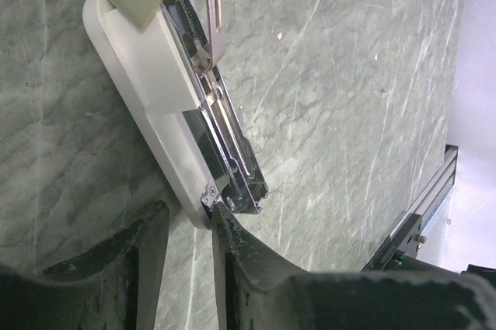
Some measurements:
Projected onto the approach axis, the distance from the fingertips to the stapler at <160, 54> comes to 1 centimetre.
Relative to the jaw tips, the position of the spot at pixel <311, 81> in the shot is higher.
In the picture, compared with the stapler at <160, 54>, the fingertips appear lower.
